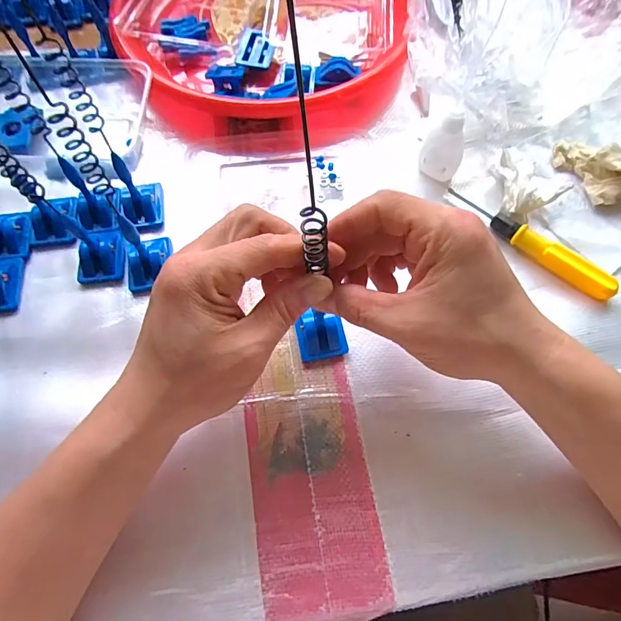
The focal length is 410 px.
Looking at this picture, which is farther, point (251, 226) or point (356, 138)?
point (356, 138)

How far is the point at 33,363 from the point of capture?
0.953 ft

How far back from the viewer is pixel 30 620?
185 mm

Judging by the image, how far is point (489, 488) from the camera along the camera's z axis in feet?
0.85

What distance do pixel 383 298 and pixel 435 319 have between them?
0.03m

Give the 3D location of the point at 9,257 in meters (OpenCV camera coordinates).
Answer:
(-0.236, -0.042, 0.321)

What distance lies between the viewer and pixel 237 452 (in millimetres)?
266

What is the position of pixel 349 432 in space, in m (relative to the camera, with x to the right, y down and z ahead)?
(0.026, 0.081, 0.270)

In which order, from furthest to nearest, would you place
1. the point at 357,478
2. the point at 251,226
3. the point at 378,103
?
the point at 378,103
the point at 357,478
the point at 251,226

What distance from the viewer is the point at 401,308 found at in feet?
0.68

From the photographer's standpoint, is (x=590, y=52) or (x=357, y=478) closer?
(x=357, y=478)

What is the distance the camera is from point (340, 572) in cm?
23.7

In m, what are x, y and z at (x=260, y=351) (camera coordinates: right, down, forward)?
(-0.025, 0.020, 0.200)

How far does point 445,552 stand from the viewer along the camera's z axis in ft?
0.79

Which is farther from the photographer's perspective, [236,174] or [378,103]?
[378,103]

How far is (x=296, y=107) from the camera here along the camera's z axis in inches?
15.21

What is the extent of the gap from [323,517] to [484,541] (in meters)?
0.10

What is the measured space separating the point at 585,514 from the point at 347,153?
0.32m

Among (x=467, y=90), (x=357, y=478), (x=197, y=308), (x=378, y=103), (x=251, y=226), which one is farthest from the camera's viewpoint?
(x=378, y=103)

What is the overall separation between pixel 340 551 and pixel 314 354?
0.12 metres

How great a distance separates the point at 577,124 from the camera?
37.7 centimetres

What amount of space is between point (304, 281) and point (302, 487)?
0.434 feet

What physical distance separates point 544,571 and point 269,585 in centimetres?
16.1
